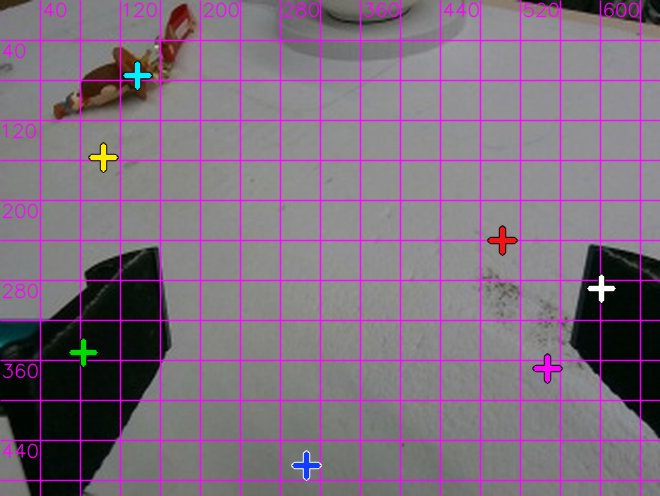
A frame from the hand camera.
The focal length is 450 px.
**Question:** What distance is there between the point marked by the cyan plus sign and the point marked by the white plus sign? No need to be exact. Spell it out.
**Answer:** thirty-three centimetres

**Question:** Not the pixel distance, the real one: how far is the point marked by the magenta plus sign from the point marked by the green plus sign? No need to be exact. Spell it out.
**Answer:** fifteen centimetres

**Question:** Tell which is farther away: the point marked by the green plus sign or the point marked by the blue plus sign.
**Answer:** the point marked by the blue plus sign

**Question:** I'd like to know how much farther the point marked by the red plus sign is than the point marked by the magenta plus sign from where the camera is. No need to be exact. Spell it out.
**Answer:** four centimetres

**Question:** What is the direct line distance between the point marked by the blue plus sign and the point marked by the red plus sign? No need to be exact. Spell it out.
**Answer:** thirteen centimetres

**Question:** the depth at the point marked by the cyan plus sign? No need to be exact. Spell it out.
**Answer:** thirty-two centimetres

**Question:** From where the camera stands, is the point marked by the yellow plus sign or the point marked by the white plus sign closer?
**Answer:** the point marked by the white plus sign

